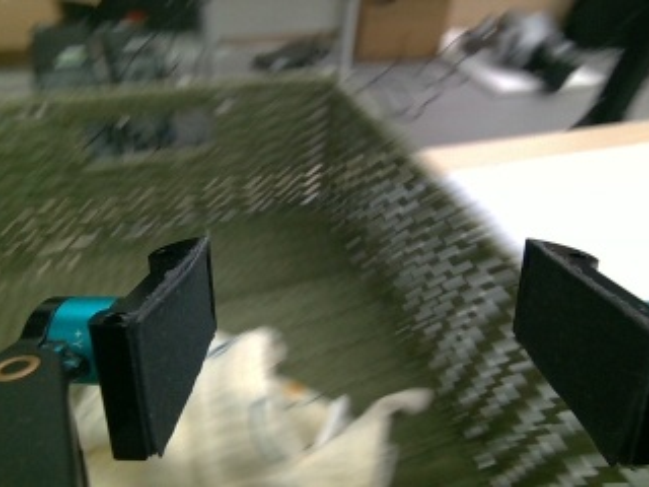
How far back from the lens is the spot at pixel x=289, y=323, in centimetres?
The spot at pixel x=289, y=323 sits about 28.5 cm away.
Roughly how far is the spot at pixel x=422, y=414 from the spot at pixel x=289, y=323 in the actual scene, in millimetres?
I'd say 98 mm.
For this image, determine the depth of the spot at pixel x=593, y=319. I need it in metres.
Roughly 0.076 m from the viewpoint.
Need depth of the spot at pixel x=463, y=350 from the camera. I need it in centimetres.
It's 23.3 cm away.
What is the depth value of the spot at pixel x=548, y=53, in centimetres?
221.5 cm or so.
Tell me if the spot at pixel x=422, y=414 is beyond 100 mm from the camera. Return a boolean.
true
